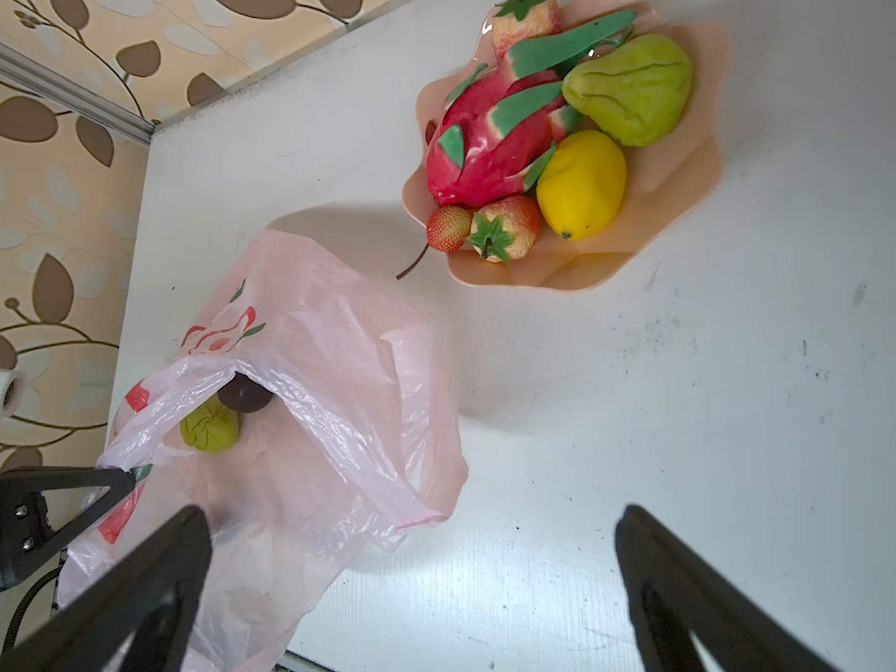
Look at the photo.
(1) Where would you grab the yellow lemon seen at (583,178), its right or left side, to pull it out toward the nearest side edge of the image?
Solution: Right
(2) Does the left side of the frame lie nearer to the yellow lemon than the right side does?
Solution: No
